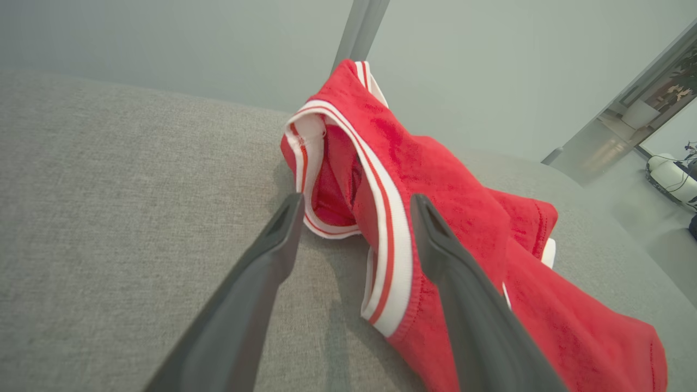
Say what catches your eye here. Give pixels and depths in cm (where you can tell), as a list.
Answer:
- striped hem (389,262): 12.2 cm
- garment (463,212)

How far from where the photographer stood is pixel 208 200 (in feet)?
0.56

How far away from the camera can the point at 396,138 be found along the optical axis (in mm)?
163

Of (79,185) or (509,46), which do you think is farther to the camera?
(509,46)

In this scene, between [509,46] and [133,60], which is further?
[509,46]

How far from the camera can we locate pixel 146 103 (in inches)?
8.82

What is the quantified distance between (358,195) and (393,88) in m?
0.53

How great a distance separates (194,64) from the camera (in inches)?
18.59

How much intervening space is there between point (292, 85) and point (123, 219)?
469 millimetres

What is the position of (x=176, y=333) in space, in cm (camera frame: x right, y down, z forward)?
(-8.0, 6.8, 12.0)

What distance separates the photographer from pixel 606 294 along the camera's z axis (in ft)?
0.88

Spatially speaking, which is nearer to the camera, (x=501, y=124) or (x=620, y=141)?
(x=501, y=124)

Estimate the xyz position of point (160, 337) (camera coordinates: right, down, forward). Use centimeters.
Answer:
(-8.5, 6.8, 11.6)

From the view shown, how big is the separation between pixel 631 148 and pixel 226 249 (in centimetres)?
417.0

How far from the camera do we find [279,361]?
12.7cm

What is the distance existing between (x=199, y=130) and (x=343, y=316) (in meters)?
0.18

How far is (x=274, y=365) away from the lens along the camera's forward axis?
0.411 feet

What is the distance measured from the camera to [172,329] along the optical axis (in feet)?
0.39
